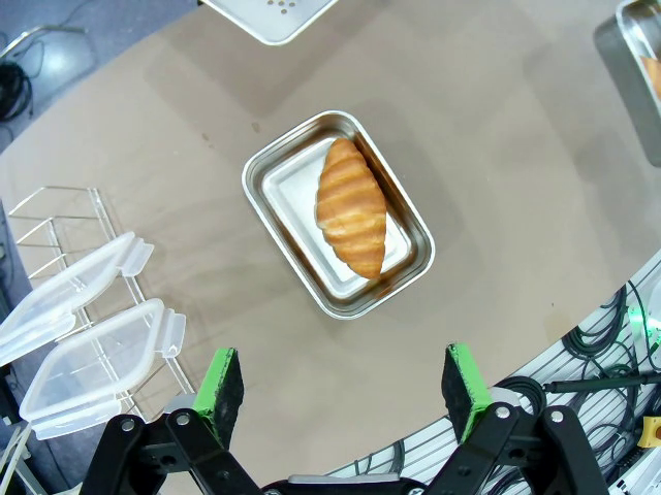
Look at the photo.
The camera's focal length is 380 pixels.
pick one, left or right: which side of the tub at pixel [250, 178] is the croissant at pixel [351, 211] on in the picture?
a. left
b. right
b
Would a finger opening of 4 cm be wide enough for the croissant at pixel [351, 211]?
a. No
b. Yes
a
